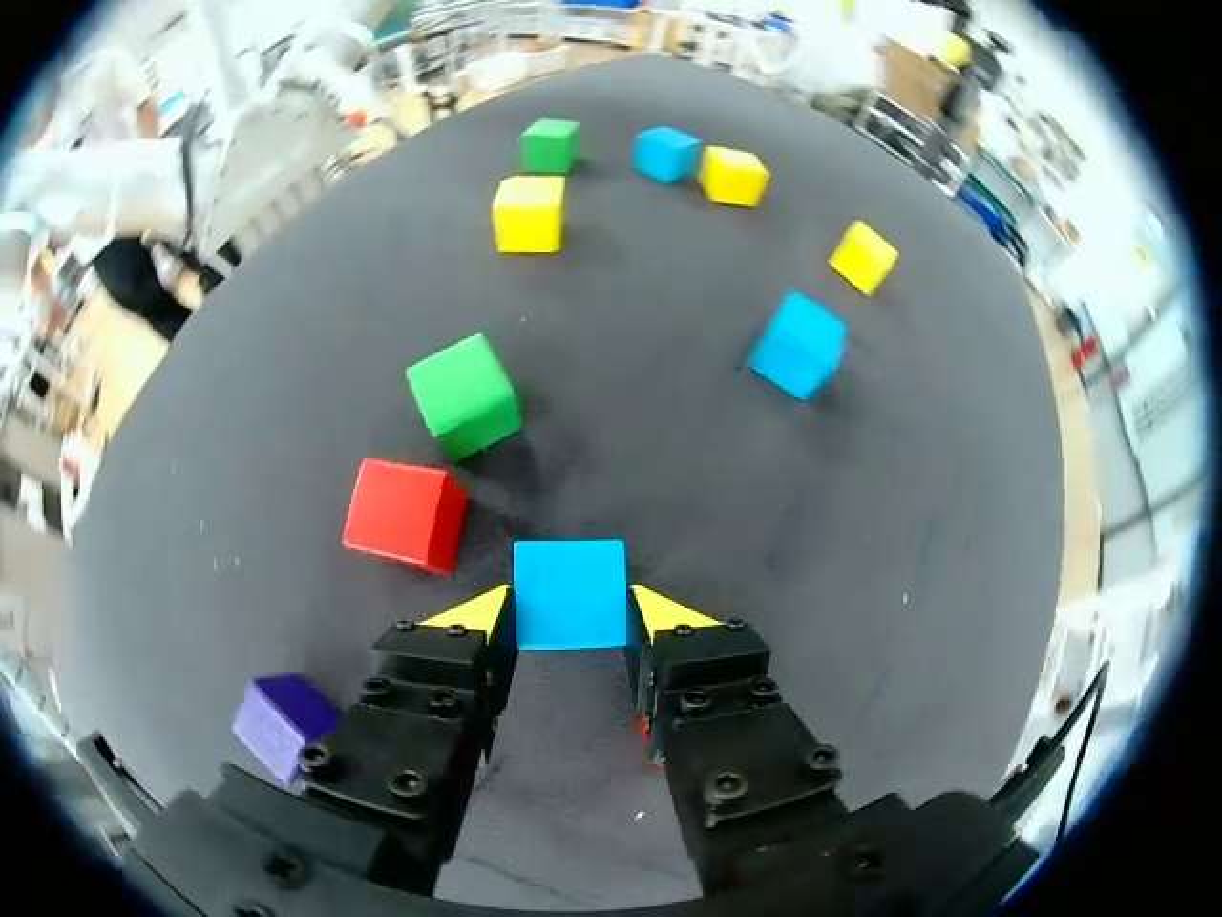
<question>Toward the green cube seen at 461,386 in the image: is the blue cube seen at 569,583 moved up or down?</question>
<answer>up</answer>
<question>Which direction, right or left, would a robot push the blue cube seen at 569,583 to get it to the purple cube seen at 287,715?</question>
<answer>left</answer>
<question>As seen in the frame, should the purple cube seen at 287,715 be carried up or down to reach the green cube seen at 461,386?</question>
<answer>up</answer>
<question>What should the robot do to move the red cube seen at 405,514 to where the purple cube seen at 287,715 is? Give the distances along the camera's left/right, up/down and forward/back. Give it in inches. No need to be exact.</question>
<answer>left by 2 in / down by 3 in / back by 1 in</answer>
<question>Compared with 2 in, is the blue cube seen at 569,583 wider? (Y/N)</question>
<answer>N</answer>
